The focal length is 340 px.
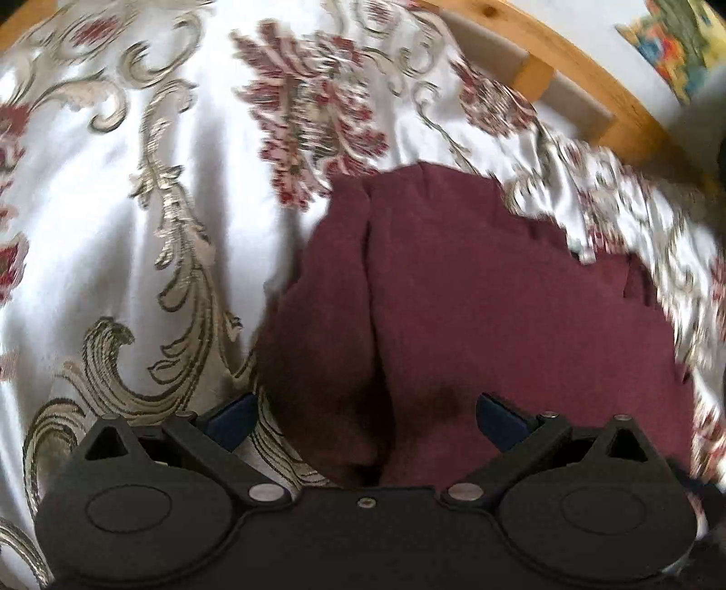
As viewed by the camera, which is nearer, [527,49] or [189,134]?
[189,134]

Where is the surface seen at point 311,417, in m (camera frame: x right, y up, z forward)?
(-0.027, -0.048, 0.154)

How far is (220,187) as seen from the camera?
0.158m

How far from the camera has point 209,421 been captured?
0.320 ft

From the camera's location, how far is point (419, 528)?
50 mm

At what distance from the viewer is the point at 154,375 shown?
0.412ft

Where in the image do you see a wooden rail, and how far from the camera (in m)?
(568,68), 0.327 m

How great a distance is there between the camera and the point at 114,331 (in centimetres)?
11.9

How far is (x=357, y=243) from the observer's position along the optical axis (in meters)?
0.188

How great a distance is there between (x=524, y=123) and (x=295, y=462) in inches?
17.95

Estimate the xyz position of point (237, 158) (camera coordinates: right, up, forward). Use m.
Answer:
(-0.072, 0.086, 0.165)

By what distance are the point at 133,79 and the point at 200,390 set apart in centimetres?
18.1

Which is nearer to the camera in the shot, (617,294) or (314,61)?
(314,61)

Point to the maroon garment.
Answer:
(477, 295)

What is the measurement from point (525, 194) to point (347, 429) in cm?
29.2

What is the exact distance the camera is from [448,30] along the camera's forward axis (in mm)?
328

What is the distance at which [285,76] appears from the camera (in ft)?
0.631

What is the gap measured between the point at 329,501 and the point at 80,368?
0.122m

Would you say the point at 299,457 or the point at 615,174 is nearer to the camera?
the point at 299,457
